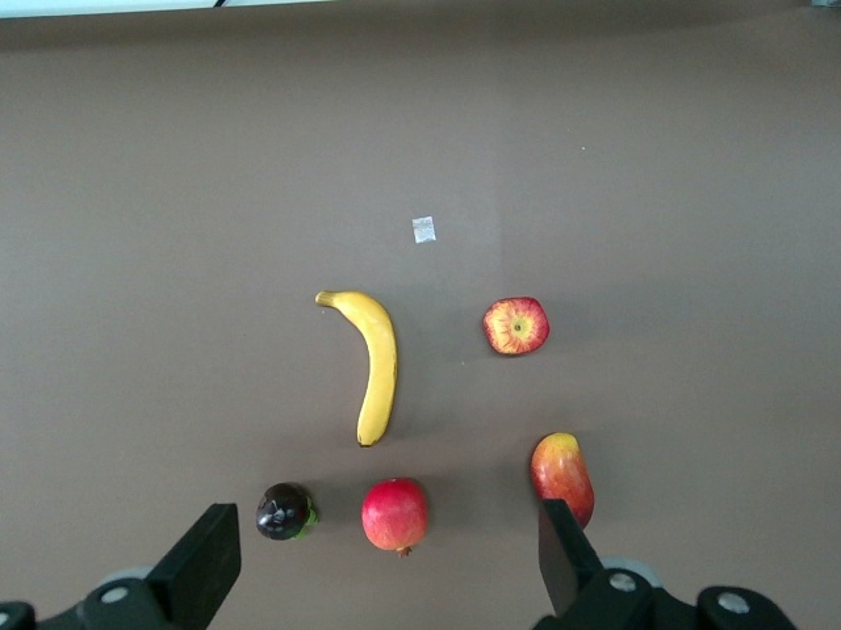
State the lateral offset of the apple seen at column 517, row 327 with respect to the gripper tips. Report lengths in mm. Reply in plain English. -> The left/right gap between the gripper fingers and the apple seen at column 517, row 327 measures 112 millimeters to the right.
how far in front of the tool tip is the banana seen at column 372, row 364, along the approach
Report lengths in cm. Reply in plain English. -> The along-axis distance from the fingertips to the banana seen at column 372, row 364 works out to 42.8 centimeters.
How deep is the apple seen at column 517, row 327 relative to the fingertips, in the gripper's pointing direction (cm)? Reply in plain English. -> The apple seen at column 517, row 327 lies ahead of the gripper tips, along the gripper axis, by 40.3 centimeters.
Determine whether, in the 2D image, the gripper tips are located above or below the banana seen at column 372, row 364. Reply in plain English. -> The gripper tips appear below the banana seen at column 372, row 364 in the 2D image.
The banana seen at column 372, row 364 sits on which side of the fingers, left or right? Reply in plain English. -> The side of the gripper that the banana seen at column 372, row 364 is on is the left.
